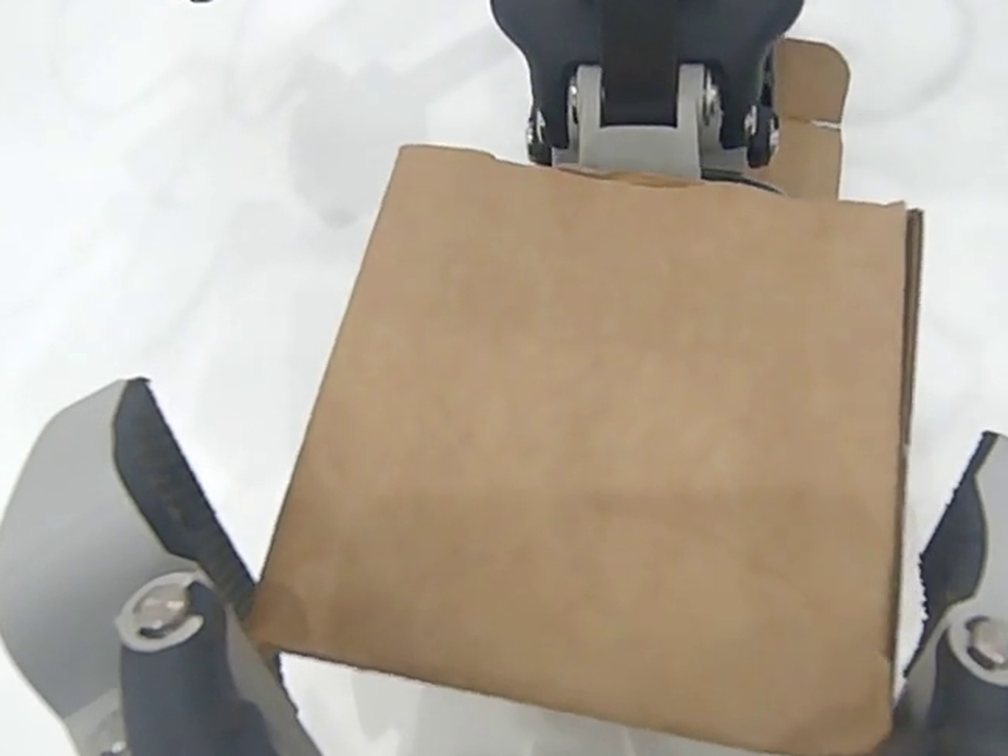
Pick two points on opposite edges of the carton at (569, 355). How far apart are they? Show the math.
Actual span ≈ 8.3 cm
Opposite edges: (347, 312), (907, 421)
Span in the image = √((907 - 347)² + (421 - 312)²) = 571 px
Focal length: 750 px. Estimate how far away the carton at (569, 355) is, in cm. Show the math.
Depth = focal length · actual span / span in the image = 750 · 8.3 / 571 = 10.9 cm
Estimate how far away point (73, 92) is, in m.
0.242
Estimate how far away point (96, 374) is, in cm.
20.2
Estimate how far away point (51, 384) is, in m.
0.202
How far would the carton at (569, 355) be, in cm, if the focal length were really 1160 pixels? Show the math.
Depth = focal length · actual span / span in the image = 1160 · 8.3 / 571 = 16.9 cm
